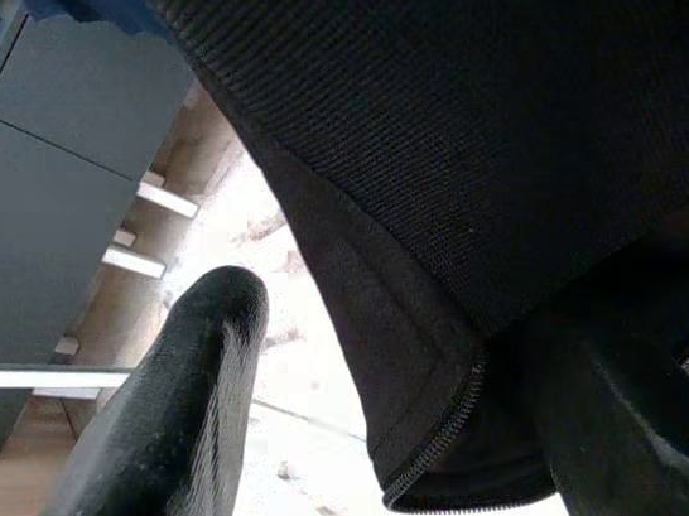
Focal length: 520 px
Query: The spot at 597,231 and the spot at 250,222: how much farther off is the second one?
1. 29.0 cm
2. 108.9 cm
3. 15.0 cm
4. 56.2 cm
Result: 2
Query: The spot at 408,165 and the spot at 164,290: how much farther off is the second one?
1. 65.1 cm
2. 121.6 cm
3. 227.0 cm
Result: 2
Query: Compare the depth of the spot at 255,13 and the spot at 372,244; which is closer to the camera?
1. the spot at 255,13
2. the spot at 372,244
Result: 1
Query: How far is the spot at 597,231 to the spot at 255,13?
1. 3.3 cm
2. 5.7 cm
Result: 2
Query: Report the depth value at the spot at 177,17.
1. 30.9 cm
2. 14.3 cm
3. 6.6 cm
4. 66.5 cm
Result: 3
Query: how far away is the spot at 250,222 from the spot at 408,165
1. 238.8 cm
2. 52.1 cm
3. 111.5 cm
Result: 3
